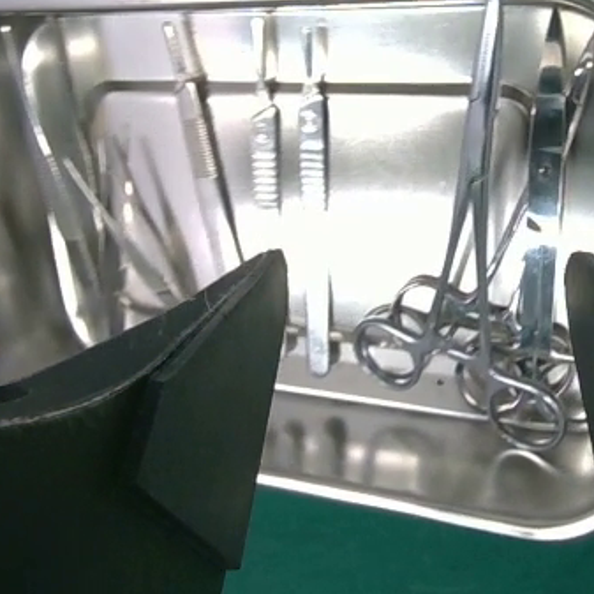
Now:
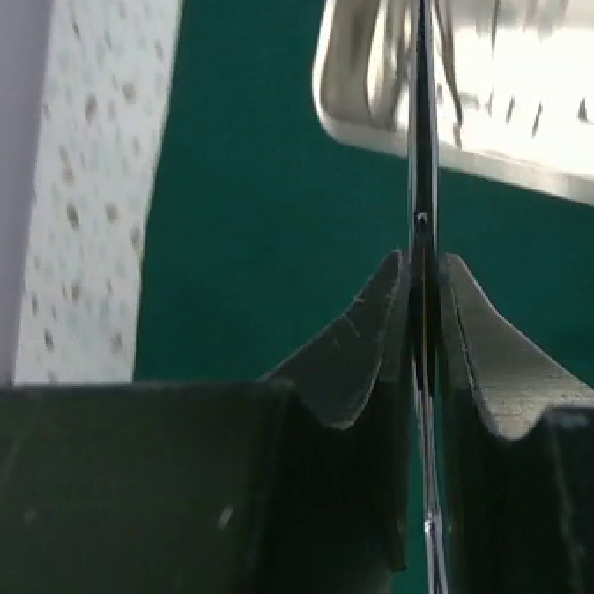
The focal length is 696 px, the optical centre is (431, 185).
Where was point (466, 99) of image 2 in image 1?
hidden
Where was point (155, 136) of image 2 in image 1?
out of view
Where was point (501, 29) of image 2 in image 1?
[241, 210]
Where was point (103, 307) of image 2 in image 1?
out of view
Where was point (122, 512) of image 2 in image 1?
on the gripper
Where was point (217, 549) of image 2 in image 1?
on the gripper
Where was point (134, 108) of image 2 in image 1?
out of view
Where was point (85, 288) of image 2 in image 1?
out of view
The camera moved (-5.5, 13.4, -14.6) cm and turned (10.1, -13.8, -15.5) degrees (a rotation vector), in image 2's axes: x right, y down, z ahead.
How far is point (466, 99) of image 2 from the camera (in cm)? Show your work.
In image 1: hidden, so can't triangulate
Depth by eye ≈ 41.5 cm
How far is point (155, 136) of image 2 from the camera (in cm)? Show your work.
In image 1: out of view, so can't triangulate
Depth by eye ≈ 57.2 cm
